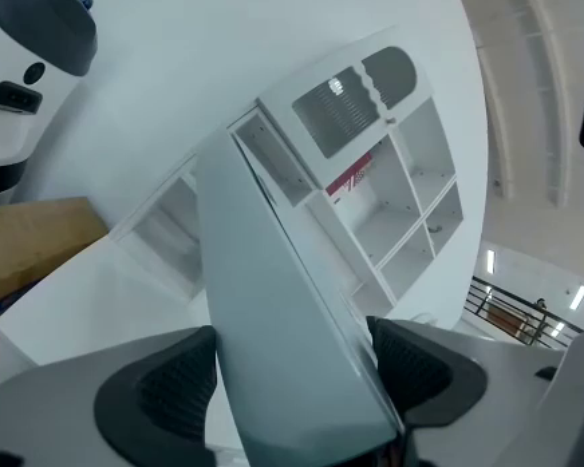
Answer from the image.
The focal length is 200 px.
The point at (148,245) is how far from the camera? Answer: 0.531 m
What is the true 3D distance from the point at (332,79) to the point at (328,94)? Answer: 0.049 m
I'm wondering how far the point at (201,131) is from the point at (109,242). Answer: 0.448 m
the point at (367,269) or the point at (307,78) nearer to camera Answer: The point at (307,78)
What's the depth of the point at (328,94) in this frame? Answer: 0.494 m
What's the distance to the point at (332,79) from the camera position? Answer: 0.484 m
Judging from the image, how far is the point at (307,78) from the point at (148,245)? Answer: 0.658 m
